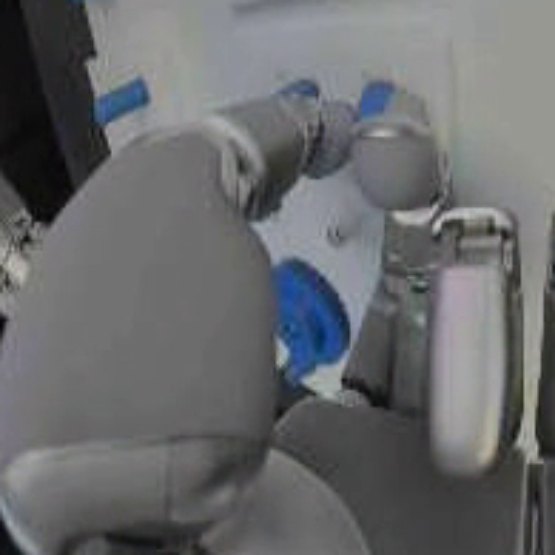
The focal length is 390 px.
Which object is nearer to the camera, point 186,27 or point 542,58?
point 542,58

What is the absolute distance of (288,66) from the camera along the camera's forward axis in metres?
0.153

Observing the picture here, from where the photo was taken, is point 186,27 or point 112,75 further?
point 112,75

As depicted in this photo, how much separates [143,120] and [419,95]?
0.739 feet

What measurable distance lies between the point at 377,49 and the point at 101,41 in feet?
0.886

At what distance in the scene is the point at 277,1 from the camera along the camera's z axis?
144mm

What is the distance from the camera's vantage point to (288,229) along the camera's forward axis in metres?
0.218

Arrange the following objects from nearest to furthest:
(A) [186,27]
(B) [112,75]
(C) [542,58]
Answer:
(C) [542,58] → (A) [186,27] → (B) [112,75]

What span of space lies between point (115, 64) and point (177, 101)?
0.100 metres

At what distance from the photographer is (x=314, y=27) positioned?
0.137m

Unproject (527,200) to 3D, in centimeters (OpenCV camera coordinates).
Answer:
(8.5, -1.8, 11.3)

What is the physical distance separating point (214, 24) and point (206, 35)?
1.1 cm

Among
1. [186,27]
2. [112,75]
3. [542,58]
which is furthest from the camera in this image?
[112,75]

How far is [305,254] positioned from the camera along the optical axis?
0.219m

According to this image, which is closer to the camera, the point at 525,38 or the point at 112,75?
the point at 525,38

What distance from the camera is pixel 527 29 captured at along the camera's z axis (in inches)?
3.44

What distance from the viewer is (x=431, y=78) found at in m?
0.112

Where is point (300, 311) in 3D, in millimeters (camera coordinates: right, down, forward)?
(12, 15, 217)

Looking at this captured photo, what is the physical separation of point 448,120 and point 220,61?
123 millimetres

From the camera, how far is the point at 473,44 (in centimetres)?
10.1

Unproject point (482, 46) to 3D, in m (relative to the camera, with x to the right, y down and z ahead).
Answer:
(0.064, -0.056, 0.100)

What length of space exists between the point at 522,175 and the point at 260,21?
12.1 cm

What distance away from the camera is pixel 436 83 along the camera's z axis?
11.2 cm
